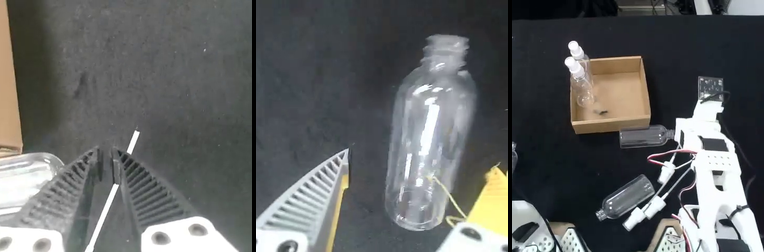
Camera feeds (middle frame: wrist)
Depth of the spot at column 259, row 143 from the viewer?

About 160 millimetres.

Depth to the spot at column 373, row 95, please.

About 148 millimetres.

Camera distance of the spot at column 490, row 12?

About 130 millimetres.

Give me the range from the camera to the spot at column 475, row 61.

About 140 millimetres.

Tell me the distance from the camera to the spot at column 380, row 60.

About 139 millimetres.

distance camera the spot at column 328, row 12

About 128 millimetres.

